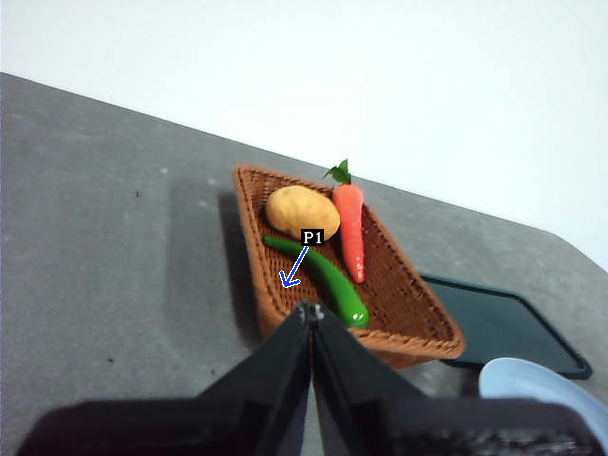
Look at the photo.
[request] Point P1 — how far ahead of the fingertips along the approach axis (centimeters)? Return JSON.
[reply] {"estimate_cm": 27.4}
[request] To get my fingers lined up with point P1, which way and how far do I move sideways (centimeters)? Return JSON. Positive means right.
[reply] {"right_cm": -2.6}
